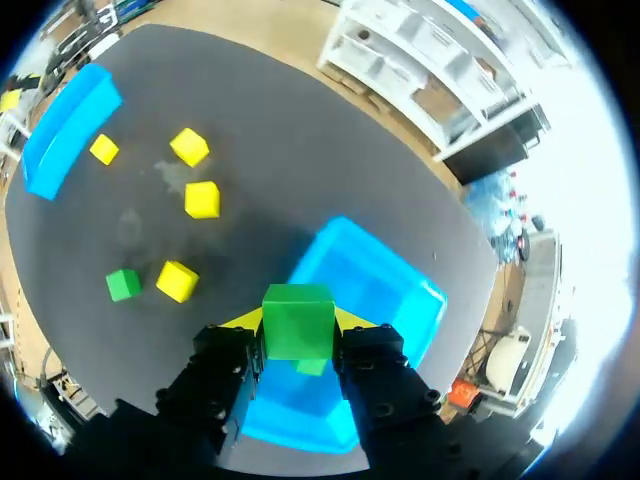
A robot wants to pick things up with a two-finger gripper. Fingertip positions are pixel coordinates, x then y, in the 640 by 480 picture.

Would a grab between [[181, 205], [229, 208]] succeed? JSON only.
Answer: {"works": true}

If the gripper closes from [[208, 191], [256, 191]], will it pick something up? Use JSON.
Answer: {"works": false, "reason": "finger_hits_object"}

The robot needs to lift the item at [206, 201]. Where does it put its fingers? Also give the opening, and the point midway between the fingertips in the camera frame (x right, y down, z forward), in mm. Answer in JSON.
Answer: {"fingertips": [[183, 204], [228, 202]], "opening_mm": 55, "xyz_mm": [-113, -33, 214]}

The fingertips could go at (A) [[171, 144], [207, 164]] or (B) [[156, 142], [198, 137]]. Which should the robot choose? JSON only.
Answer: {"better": "A", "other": "finger_hits_object"}

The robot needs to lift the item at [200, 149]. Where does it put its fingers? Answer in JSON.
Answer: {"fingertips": [[172, 170], [210, 134]]}

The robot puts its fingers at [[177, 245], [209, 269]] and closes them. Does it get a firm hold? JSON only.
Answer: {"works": false, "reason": "slips"}

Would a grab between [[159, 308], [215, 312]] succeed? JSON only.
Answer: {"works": false, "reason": "slips"}

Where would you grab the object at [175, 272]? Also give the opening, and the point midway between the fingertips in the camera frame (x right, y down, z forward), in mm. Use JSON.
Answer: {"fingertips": [[162, 267], [201, 293]], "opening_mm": 55, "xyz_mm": [-136, 50, 196]}

